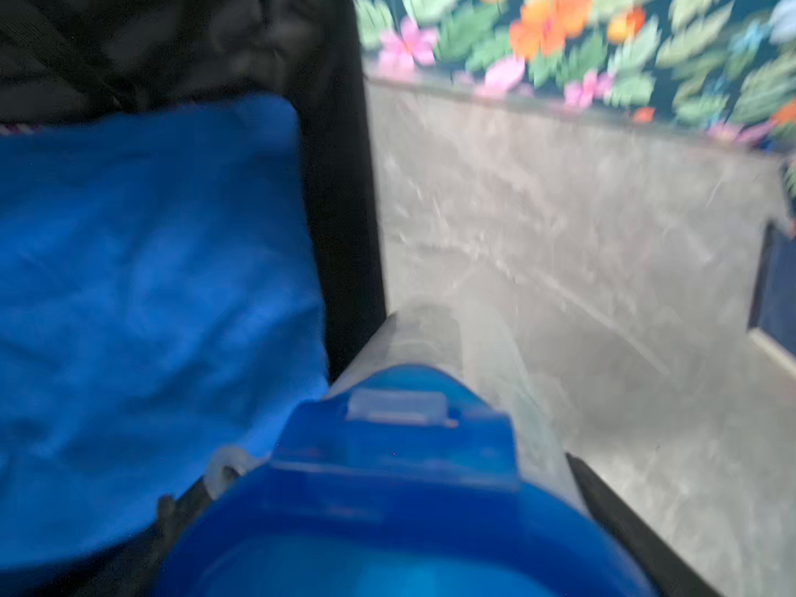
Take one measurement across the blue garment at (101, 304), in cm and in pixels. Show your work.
Real span: about 21.4 cm
Opposite edges: (93, 124), (113, 543)
Span in pixels = sqrt((113 - 93)^2 + (543 - 124)^2) = 419 px
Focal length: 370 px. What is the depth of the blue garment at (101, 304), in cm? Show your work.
Distance from the camera = focal length * real span / span in pixels = 370 * 21.4 / 419 = 18.9 cm
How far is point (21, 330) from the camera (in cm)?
19.3
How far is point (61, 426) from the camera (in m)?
0.188
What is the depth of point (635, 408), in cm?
42.4
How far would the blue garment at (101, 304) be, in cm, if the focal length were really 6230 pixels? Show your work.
Distance from the camera = focal length * real span / span in pixels = 6230 * 21.4 / 419 = 318.2 cm
